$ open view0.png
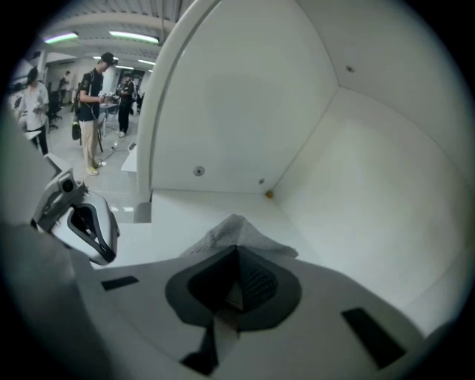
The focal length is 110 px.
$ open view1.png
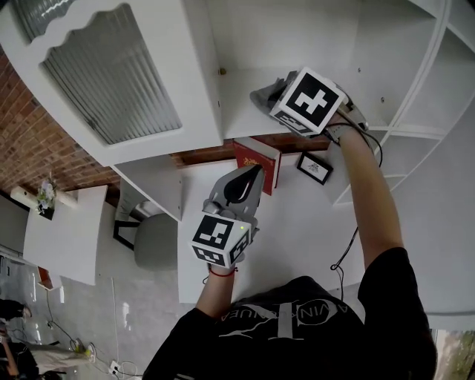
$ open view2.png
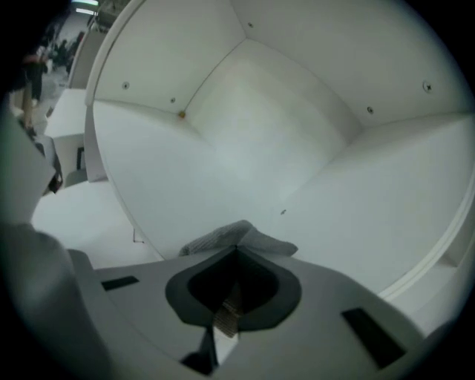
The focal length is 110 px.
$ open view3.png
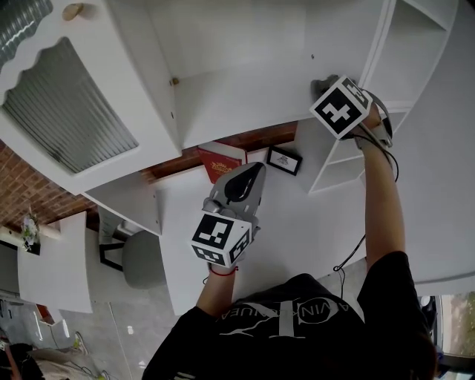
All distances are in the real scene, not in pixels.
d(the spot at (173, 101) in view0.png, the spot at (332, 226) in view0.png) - 11.1 inches
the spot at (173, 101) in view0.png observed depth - 3.0 inches
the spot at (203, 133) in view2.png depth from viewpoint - 11.4 inches
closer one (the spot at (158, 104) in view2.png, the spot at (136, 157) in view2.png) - The spot at (136, 157) in view2.png
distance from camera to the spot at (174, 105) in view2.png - 9.3 inches
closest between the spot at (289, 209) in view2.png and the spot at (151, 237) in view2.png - The spot at (151, 237) in view2.png
